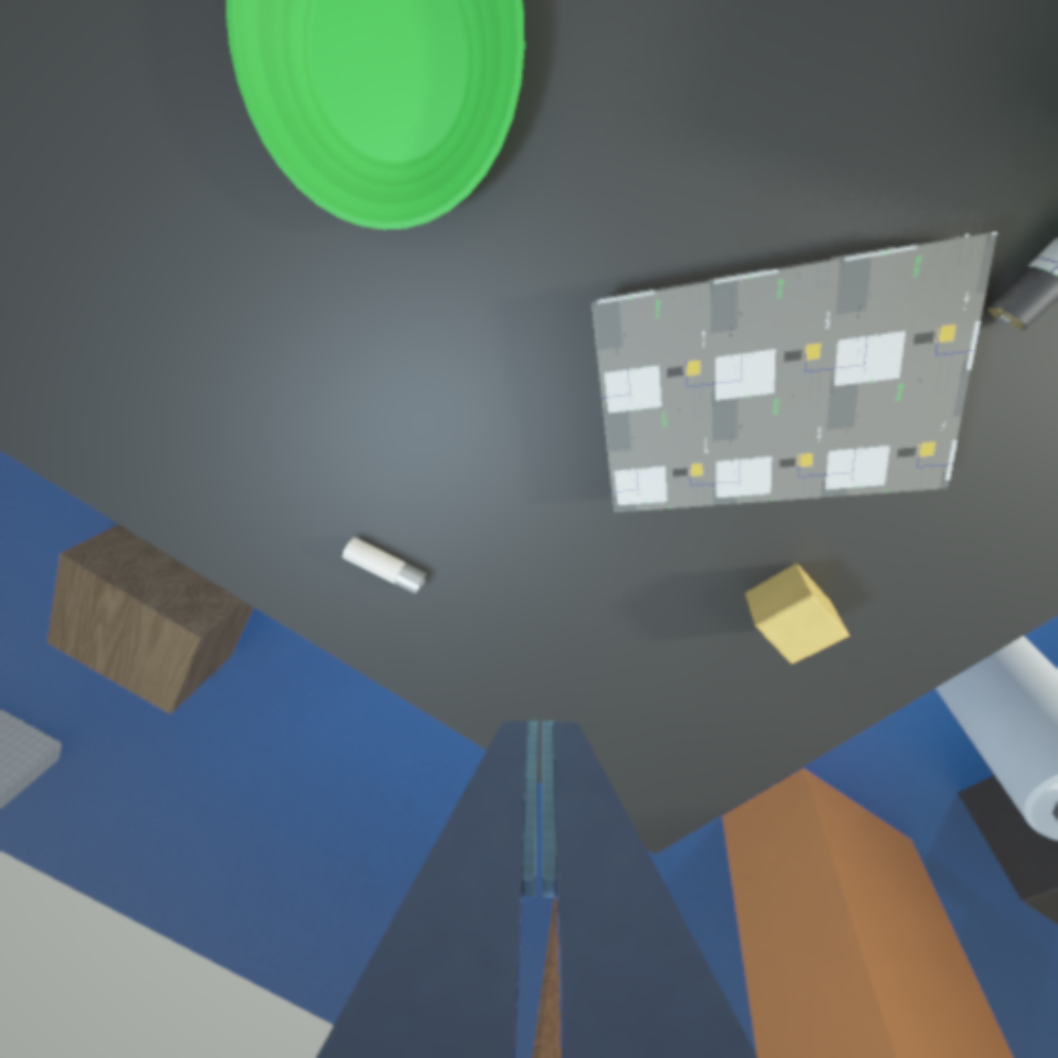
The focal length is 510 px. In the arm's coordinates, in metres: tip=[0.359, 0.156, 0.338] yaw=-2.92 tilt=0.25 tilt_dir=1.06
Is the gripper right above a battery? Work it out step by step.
Battery: pixel (384, 565)
Spot straight below the gripper: (606, 422)
Gap right in the picture: about -0.167 m
Gap up in the picture: about -0.119 m
Picture right, in the arm's axes = (cos(yaw), sin(yaw)) = (cos(-2.92), sin(-2.92)) = (-0.976, -0.220)
Picture up, in the arm's axes = (-sin(yaw), cos(yaw)) = (0.220, -0.976)
Move = gap right * picture right + gap up * picture up = -0.167 * (-0.976, -0.220) + (-0.119) * (0.220, -0.976) = (0.137, 0.153) m
New position = tip + move = (0.359, 0.156) + (0.137, 0.153) = (0.496, 0.309) m
Length of the move = sqrt(0.137^2 + 0.153^2) = 0.205 m
Lined up (within 0.02 m)? 0.205 >= 0.02, so no
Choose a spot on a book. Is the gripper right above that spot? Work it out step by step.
Book: pixel (792, 378)
Spot straight below the gripper: (606, 422)
Gap right in the picture: about 0.100 m
Gap up in the picture: about 0.036 m
Picture right, in the arm's axes = (cos(yaw), sin(yaw)) = (cos(-2.92), sin(-2.92)) = (-0.976, -0.220)
Picture up, in the arm's axes = (-sin(yaw), cos(yaw)) = (0.220, -0.976)
Move = gap right * picture right + gap up * picture up = 0.100 * (-0.976, -0.220) + 0.036 * (0.220, -0.976) = (-0.090, -0.057) m
New position = tip + move = (0.359, 0.156) + (-0.090, -0.057) = (0.269, 0.099) m
Length of the move = sqrt((-0.090)^2 + (-0.057)^2) = 0.107 m
Lined up (within 0.02 m)? 0.107 >= 0.02, so no
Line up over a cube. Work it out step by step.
Cube: pixel (794, 614)
Spot straight below the gripper: (606, 422)
Gap right in the picture: about 0.129 m
Gap up in the picture: about -0.109 m
Picture right, in the arm's axes = (cos(yaw), sin(yaw)) = (cos(-2.92), sin(-2.92)) = (-0.976, -0.220)
Picture up, in the arm's axes = (-sin(yaw), cos(yaw)) = (0.220, -0.976)
Move = gap right * picture right + gap up * picture up = 0.129 * (-0.976, -0.220) + (-0.109) * (0.220, -0.976) = (-0.150, 0.078) m
New position = tip + move = (0.359, 0.156) + (-0.150, 0.078) = (0.209, 0.234) m
Length of the move = sqrt((-0.150)^2 + 0.078^2) = 0.169 m
Lined up before the move (within 0.02 m)? 0.169 >= 0.02, so no
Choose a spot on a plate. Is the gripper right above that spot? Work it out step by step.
Plate: pixel (380, 97)
Spot straight below the gripper: (606, 422)
Gap right in the picture: about -0.133 m
Gap up in the picture: about 0.174 m
Picture right, in the arm's axes = (cos(yaw), sin(yaw)) = (cos(-2.92), sin(-2.92)) = (-0.976, -0.220)
Picture up, in the arm's axes = (-sin(yaw), cos(yaw)) = (0.220, -0.976)
Move = gap right * picture right + gap up * picture up = -0.133 * (-0.976, -0.220) + 0.174 * (0.220, -0.976) = (0.168, -0.141) m
New position = tip + move = (0.359, 0.156) + (0.168, -0.141) = (0.527, 0.015) m
Length of the move = sqrt(0.168^2 + (-0.141)^2) = 0.219 m
Lined up (within 0.02 m)? 0.219 >= 0.02, so no
